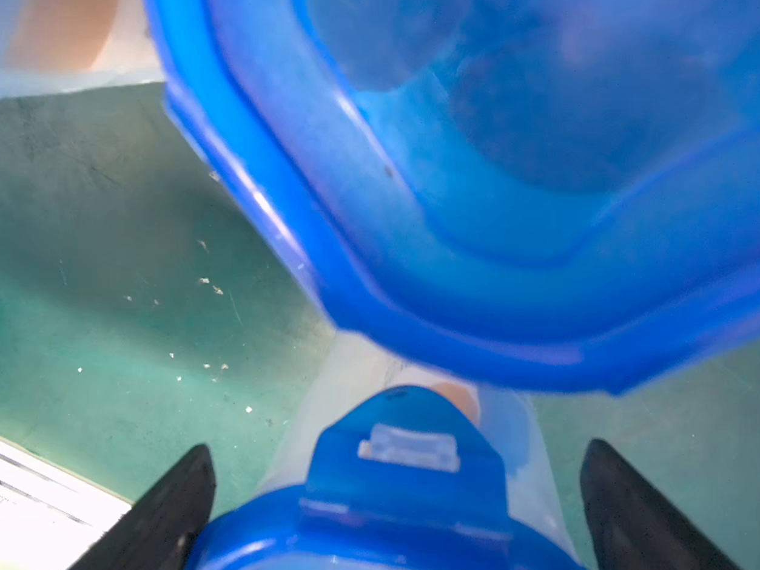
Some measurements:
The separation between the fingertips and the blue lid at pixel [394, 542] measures 1.0 inches.
